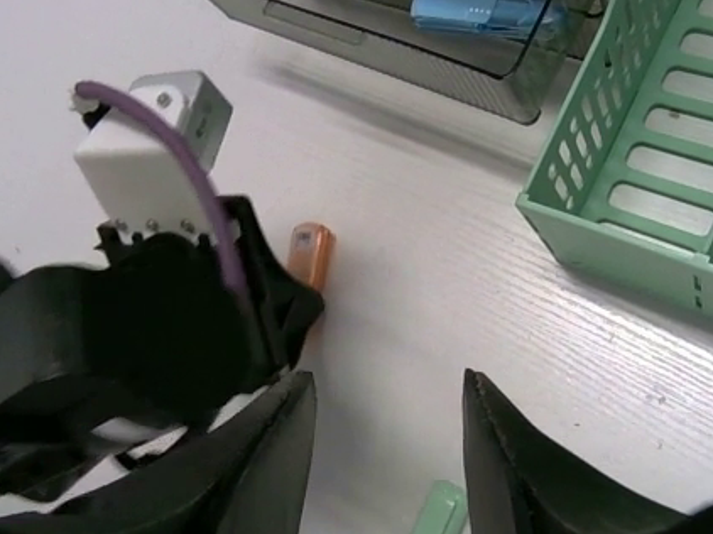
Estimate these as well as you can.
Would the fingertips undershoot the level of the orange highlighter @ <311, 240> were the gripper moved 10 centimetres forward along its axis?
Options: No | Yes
Yes
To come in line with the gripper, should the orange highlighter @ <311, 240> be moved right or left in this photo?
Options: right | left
right
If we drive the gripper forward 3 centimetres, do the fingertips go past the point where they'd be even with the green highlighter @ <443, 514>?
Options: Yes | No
No
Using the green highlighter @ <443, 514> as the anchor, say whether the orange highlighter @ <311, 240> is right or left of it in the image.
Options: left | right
left
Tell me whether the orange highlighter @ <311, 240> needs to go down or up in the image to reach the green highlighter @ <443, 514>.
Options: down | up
down
